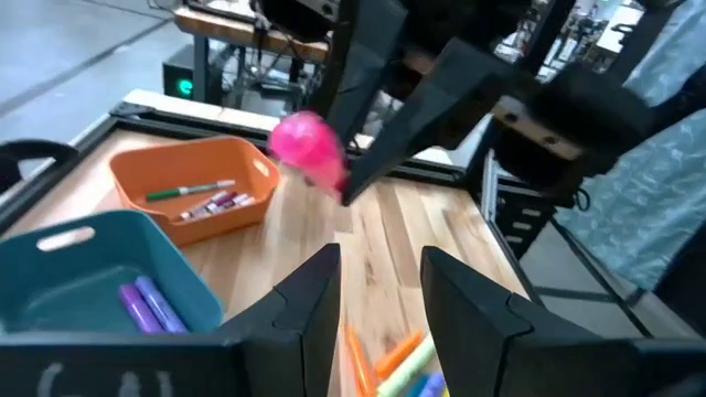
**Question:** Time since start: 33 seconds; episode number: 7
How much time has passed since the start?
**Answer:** 33 seconds

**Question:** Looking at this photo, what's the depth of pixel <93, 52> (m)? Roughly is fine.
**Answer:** 3.1

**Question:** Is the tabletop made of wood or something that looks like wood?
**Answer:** Yes, it is.

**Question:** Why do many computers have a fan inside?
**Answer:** The fan moves air through the computer to keep its parts from overheating.

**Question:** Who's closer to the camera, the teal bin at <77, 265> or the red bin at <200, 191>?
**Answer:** teal bin

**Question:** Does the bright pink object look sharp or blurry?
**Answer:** Blurry

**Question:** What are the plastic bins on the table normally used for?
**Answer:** Holding and sorting small items

